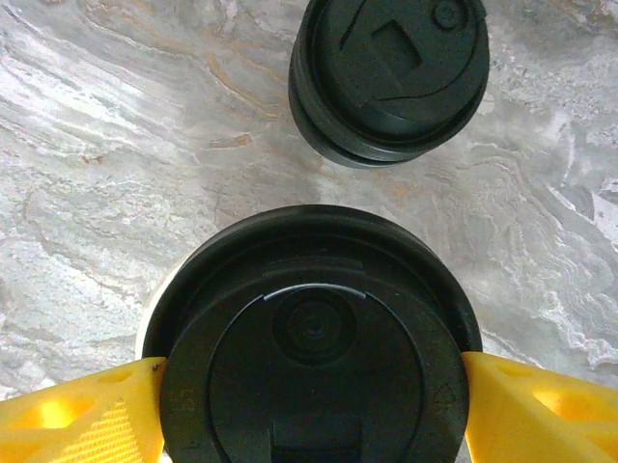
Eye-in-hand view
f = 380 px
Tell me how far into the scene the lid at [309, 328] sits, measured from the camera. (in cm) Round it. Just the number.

8

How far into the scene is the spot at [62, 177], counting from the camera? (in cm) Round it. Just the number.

22

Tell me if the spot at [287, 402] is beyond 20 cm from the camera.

no

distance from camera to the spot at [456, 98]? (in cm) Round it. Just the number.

16

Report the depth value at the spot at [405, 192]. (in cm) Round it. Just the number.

23

